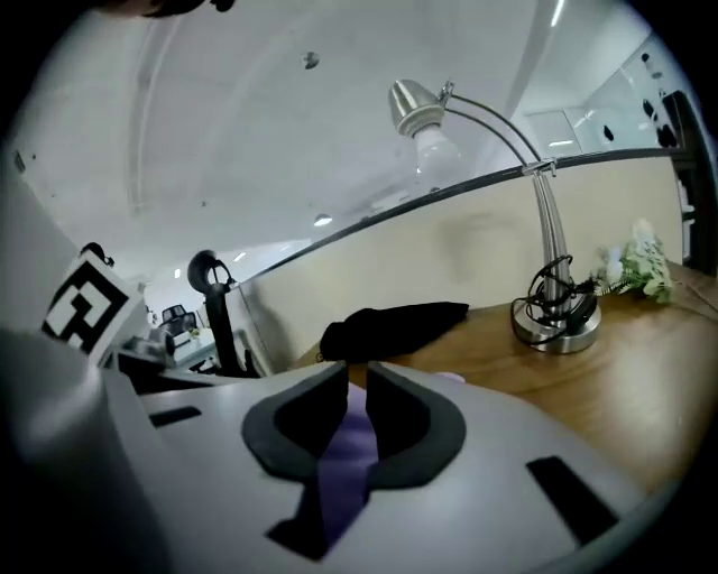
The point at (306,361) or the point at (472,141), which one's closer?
point at (306,361)
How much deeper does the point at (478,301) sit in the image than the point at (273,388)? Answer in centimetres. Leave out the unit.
26.3
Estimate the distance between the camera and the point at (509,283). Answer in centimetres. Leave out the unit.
28.5
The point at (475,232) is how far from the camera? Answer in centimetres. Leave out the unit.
30.0
